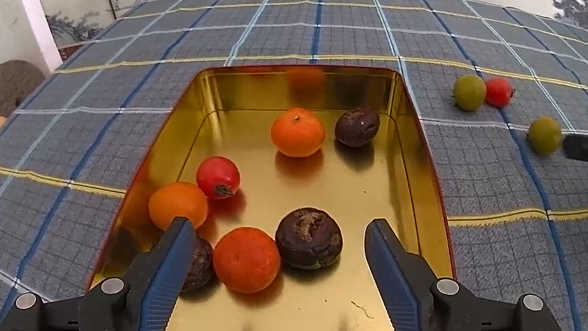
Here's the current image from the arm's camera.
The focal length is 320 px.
is the red tomato-like fruit at (218,175) more than 7 centimeters across
Write 1 for yes and 0 for no.
0
Given that the yellow-green round fruit at (470,89) won't move, must the red tomato-like fruit at (218,175) go left or right to reach it?
right
Direction in the image for moving the yellow-green round fruit at (470,89) to the red tomato-like fruit at (218,175)? Answer up or down.
down
